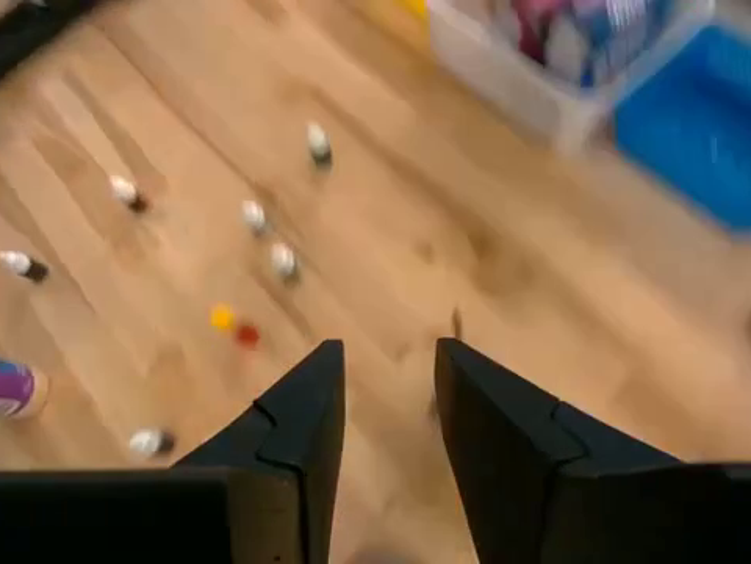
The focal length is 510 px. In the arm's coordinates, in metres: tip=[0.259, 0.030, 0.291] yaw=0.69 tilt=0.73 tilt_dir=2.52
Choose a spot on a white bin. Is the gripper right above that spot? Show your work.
White bin: at (562, 108)
Spot straight below the gripper: (455, 431)
Error right in the picture ~ 0.100 m
Error up in the picture ~ 0.235 m
Picture right, in the arm's axes = (cos(yaw), sin(yaw)) = (cos(0.69), sin(0.69)) = (0.771, 0.637)
Picture up, in the arm's axes = (-sin(yaw), cos(yaw)) = (-0.637, 0.771)
Move = error right * picture right + error up * picture up = 0.100 * (0.771, 0.637) + 0.235 * (-0.637, 0.771) = (-0.073, 0.245) m
Target = tip + move = (0.259, 0.030) + (-0.073, 0.245) = (0.186, 0.275) m
Length of the move = sqrt((-0.073)**2 + 0.245**2) = 0.256 m
Lined up (within 0.02 m)? 0.256 >= 0.02, so no
